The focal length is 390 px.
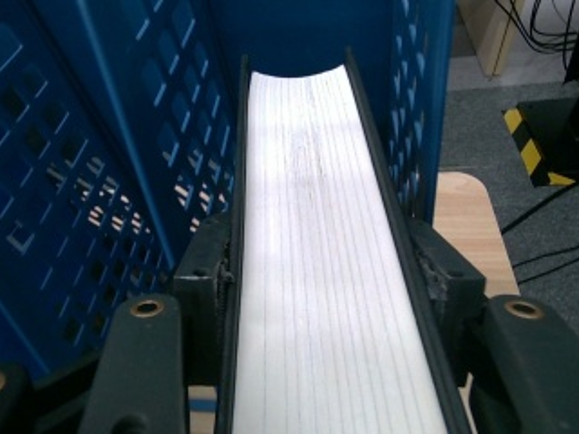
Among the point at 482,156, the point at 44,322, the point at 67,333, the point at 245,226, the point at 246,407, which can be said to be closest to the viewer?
the point at 246,407

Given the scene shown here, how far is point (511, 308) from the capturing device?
0.067m

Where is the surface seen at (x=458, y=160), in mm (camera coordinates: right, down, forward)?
(506, -171, 1193)

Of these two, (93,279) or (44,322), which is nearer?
(44,322)

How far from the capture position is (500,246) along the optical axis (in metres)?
0.323

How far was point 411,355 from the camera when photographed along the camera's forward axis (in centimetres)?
7.0

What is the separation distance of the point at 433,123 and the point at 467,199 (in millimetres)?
282

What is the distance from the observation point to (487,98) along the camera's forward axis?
1337 millimetres

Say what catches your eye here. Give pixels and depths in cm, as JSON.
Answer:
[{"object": "black book", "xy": [328, 252], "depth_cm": 8.4}]

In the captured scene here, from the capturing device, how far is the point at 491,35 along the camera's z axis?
134.8cm

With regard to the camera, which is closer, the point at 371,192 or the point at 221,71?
the point at 371,192

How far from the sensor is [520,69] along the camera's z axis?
1398 mm

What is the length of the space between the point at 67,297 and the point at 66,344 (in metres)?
0.023

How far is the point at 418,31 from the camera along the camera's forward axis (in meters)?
0.116

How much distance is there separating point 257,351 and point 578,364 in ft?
0.161

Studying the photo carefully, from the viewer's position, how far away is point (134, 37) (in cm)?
11.2

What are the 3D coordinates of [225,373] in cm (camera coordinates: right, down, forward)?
(-1.2, 2.8, 7.0)
